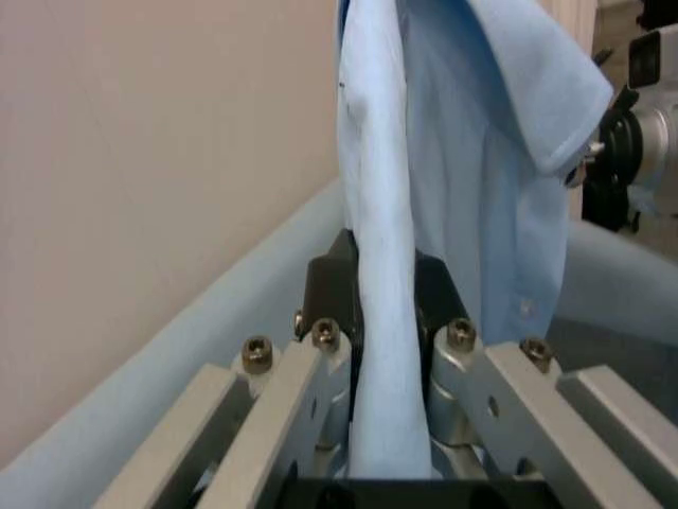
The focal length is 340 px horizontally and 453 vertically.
Question: how far away is the spot at (622, 306) from the spot at (557, 338)
I need it in cm.
Answer: approximately 12.8 cm

Question: Are the camera and the spot at (622, 306) separated by more than 94 cm? (Y/N)
Answer: N

Question: How far from the camera would you say the spot at (146, 364) is in cm?
Answer: approximately 52.8 cm

Question: How far away does the spot at (582, 260) sit from the point where this was shot in cm?
Answer: approximately 72.6 cm

Question: Quick one: the spot at (557, 338) nearer the lens than the spot at (129, 409)? (Y/N)
Answer: N

